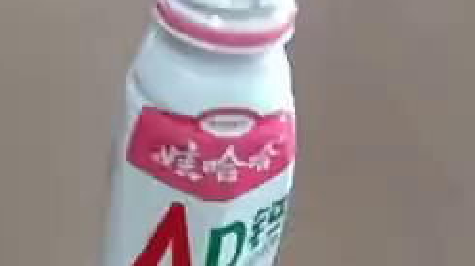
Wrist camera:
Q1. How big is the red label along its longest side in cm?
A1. 5.0 centimeters

